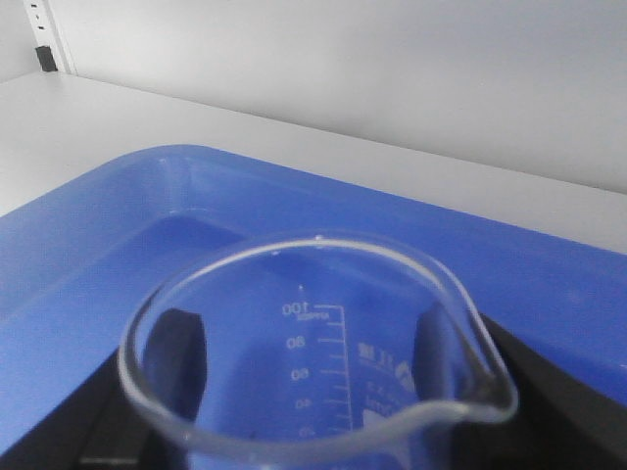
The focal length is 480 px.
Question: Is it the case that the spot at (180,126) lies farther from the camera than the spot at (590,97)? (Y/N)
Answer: Y.

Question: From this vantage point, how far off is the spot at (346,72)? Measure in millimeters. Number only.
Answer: 337

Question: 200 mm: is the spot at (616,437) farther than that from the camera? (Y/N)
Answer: N.

